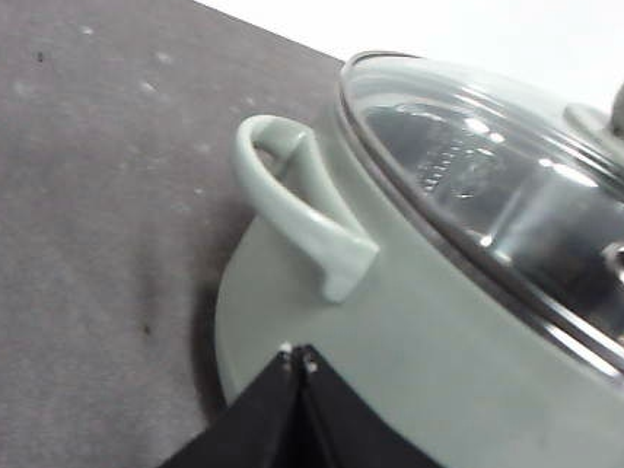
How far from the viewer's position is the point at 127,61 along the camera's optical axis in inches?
20.84

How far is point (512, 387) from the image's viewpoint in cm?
18.3

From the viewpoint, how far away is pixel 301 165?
23.7 centimetres

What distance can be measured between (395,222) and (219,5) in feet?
2.061

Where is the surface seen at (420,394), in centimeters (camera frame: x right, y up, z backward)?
(3.2, -4.8, -19.8)

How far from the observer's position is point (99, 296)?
0.306 m

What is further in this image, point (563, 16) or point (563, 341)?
point (563, 16)

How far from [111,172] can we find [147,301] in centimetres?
11.0

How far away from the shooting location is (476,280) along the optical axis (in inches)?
7.34

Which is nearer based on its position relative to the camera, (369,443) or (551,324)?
(369,443)

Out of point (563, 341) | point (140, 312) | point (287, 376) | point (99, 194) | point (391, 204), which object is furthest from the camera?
point (99, 194)

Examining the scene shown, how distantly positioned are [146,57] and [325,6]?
0.308 meters

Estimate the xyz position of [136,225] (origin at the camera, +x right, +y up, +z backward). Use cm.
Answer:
(-9.7, 0.5, -36.2)

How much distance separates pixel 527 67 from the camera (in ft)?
2.958

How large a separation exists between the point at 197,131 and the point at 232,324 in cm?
25.8

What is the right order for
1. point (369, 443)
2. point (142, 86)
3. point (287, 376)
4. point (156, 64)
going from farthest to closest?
point (156, 64)
point (142, 86)
point (287, 376)
point (369, 443)

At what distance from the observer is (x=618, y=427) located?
174mm

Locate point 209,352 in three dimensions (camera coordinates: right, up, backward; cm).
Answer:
(-4.8, -5.5, -30.9)

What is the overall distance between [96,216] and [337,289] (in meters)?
0.188

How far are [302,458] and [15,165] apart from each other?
29.9 cm

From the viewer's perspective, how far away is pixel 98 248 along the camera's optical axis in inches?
13.07

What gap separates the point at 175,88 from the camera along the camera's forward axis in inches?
20.94
